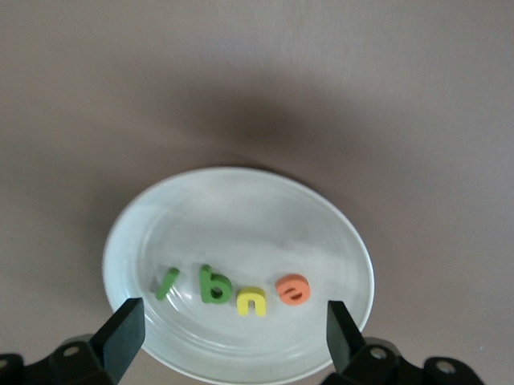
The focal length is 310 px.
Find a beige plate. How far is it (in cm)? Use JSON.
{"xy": [240, 193], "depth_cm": 22.0}
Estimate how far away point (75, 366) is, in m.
0.098
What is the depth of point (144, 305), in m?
0.257
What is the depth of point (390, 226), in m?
0.229
